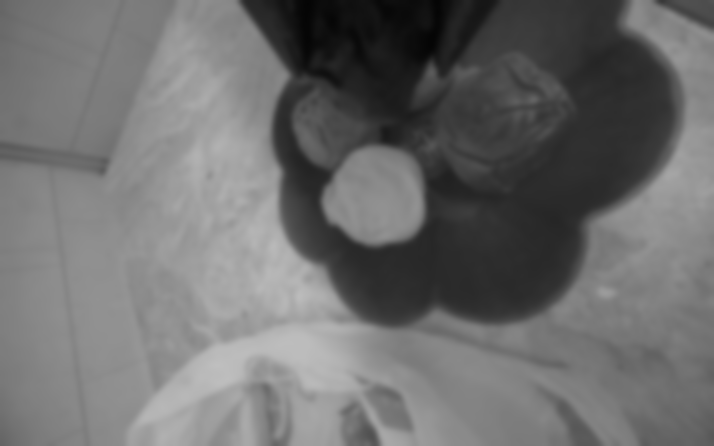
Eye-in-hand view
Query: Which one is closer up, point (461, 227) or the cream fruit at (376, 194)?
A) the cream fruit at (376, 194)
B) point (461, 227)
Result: A
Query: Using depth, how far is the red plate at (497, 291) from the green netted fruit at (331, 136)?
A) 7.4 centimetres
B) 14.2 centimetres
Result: B
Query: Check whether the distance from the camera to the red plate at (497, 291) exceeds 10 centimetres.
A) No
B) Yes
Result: B
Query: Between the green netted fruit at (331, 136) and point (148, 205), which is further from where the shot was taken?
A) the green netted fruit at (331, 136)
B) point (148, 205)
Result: B
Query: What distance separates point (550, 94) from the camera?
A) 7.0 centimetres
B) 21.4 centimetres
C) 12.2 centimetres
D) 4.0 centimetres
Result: C
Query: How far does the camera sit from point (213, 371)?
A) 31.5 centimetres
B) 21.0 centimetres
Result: B
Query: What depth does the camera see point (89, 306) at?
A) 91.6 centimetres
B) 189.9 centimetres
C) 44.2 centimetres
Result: C
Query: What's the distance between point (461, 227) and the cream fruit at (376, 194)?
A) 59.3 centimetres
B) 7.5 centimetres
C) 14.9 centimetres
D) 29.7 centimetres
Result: B
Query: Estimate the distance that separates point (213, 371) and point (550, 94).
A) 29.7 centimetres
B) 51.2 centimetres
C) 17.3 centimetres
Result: A
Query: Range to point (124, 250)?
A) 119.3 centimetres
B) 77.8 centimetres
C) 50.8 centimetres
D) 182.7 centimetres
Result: C
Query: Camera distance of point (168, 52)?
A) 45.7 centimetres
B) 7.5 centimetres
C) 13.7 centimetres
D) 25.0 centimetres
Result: A
